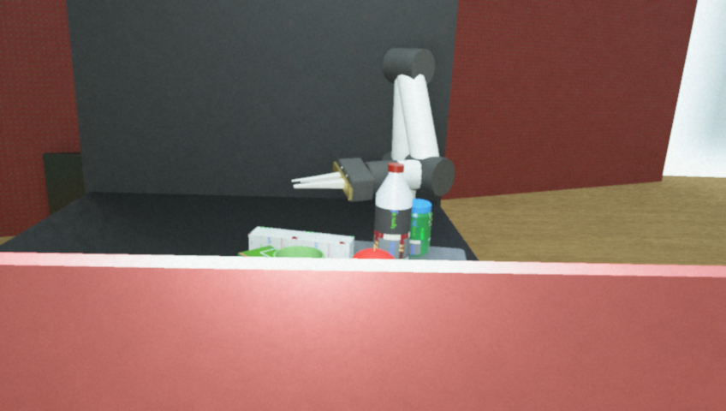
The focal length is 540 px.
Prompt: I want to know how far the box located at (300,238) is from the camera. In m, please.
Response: approximately 1.005 m

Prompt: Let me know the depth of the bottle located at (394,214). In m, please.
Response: approximately 0.966 m

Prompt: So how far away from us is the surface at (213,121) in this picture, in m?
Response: approximately 1.368 m

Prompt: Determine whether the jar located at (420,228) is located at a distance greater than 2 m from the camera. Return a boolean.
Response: false

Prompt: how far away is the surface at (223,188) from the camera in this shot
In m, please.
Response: approximately 1.417 m

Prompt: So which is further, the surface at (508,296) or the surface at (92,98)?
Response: the surface at (92,98)

